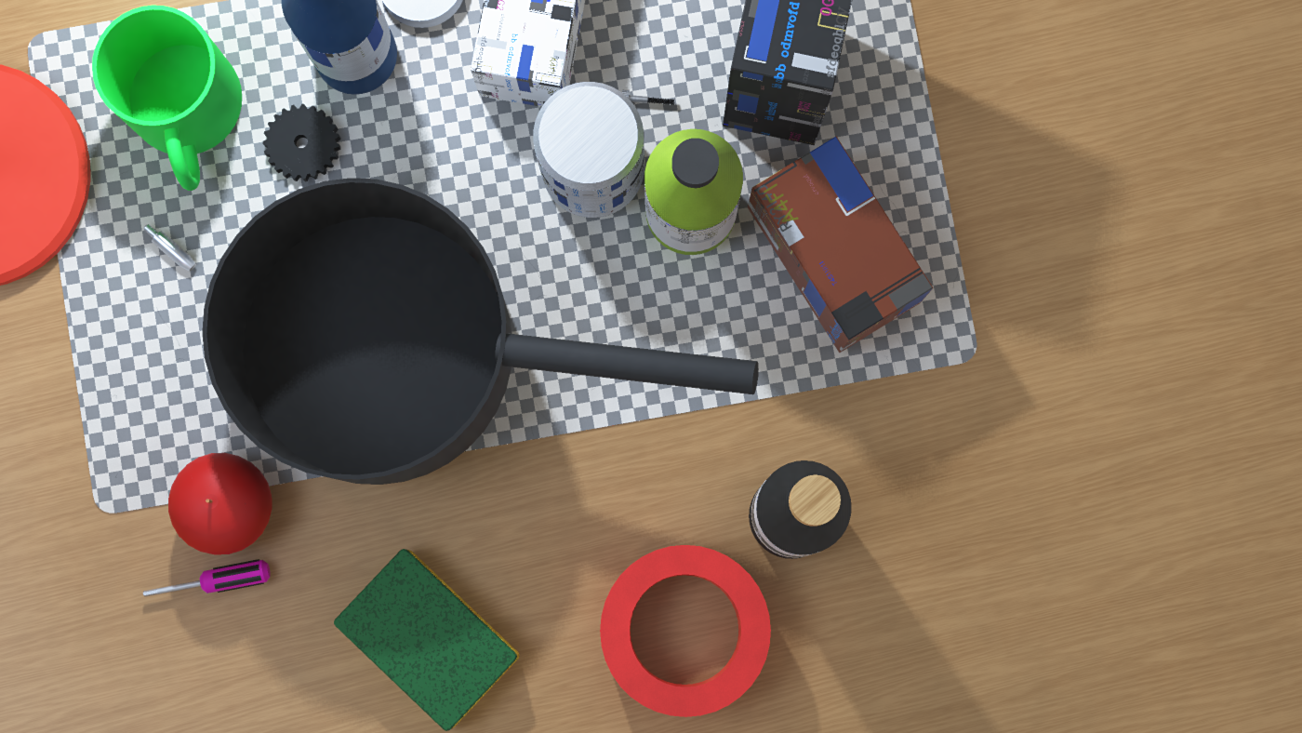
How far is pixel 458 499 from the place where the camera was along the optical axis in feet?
5.009

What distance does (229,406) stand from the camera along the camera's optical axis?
1.423 m

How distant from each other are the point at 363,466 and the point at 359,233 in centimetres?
16.7

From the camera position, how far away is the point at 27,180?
1533 mm

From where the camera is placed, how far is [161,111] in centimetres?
155.3

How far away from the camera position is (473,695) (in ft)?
4.849

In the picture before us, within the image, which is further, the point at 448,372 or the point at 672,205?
the point at 448,372

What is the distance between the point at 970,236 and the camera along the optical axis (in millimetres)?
1547

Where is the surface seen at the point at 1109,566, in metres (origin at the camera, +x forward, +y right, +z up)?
(1.521, 0.322, -0.141)

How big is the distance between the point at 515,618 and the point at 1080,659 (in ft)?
1.299

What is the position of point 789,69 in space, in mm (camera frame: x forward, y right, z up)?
(1387, 88, 190)

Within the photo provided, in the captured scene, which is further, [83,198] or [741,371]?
[83,198]

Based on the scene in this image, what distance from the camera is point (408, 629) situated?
1483 millimetres

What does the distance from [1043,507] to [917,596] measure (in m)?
0.110

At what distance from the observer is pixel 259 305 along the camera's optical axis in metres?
1.537

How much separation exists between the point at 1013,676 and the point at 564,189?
0.461m
